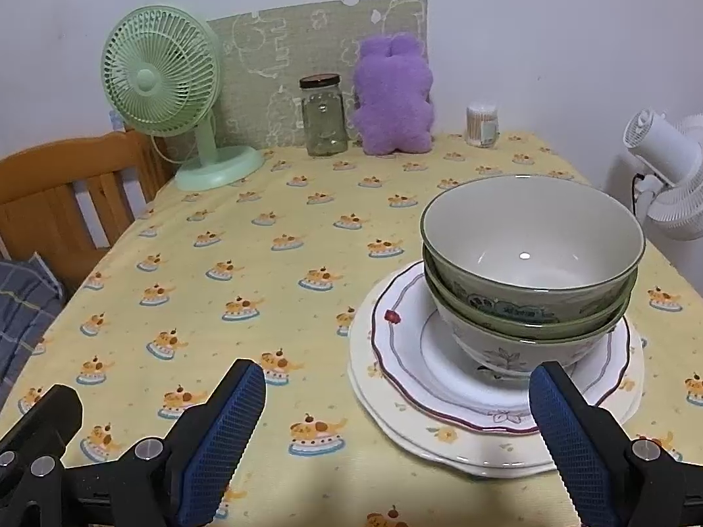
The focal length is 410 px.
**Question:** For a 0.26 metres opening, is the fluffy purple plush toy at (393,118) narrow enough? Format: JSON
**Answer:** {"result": true}

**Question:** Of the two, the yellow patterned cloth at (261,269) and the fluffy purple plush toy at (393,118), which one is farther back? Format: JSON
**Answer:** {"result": "fluffy purple plush toy"}

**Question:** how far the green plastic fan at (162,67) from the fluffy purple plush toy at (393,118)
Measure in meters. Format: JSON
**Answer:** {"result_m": 0.378}

